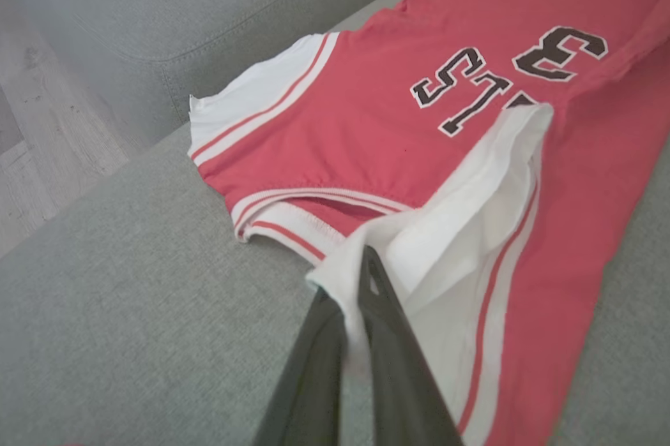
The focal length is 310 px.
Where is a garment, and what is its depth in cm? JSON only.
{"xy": [338, 135], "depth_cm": 20.6}
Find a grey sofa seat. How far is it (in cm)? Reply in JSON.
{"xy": [159, 43], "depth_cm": 34.0}
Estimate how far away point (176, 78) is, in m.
0.347
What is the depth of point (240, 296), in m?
0.166
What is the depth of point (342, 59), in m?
0.241
